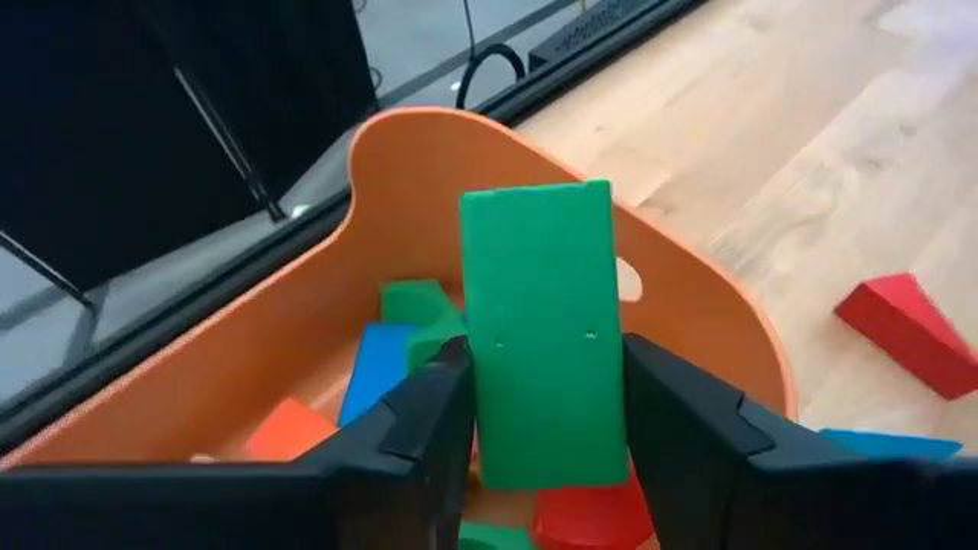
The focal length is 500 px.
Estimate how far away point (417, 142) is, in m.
0.206
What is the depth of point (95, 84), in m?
0.998
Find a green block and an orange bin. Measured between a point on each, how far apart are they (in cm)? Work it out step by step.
Green block: pixel (544, 330), depth ≈ 9.8 cm
Orange bin: pixel (298, 330), depth ≈ 23.3 cm
Offset in the image plane ≈ 10.3 cm
Depth offset = 23.3 − 9.8 = 13.5 cm
Straight-line distance = √(offset in the image plane² + depth offset²) = √(10.3² + 13.5²) = 17.0 cm
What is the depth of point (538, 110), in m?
0.377
